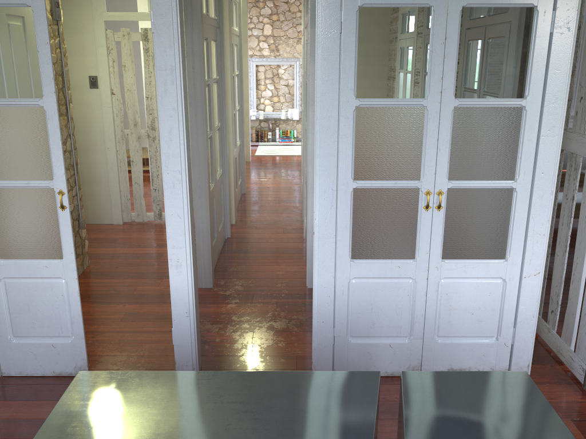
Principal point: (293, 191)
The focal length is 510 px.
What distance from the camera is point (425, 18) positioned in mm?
2485

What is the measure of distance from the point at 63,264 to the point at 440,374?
2.05 m

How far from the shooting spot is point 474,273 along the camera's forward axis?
111 inches

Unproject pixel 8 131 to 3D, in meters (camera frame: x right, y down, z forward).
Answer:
(-1.47, -0.31, 2.63)

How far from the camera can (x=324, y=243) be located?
109 inches

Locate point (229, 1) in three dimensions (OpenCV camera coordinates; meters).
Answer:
(-0.65, -1.96, 5.24)

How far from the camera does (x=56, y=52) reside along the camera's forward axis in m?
3.95

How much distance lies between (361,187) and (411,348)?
1013 mm

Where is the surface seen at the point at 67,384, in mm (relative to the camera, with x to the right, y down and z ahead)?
(-1299, 1113, 2916)

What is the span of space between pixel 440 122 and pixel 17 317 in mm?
2590

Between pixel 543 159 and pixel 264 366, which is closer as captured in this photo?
pixel 543 159

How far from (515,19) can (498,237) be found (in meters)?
1.14

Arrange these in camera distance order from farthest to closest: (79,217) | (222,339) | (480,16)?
1. (79,217)
2. (222,339)
3. (480,16)

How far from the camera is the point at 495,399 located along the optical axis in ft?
5.82

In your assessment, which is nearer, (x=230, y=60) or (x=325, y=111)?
(x=325, y=111)

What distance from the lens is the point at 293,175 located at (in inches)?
318

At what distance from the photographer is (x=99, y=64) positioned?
5.25 metres

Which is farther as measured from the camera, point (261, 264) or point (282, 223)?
point (282, 223)

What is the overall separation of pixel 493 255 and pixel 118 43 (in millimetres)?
7681

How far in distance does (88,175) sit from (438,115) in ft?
13.9

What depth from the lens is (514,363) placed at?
295 cm

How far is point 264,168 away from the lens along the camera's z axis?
28.1 ft

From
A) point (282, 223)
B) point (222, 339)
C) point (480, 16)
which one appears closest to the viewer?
point (480, 16)
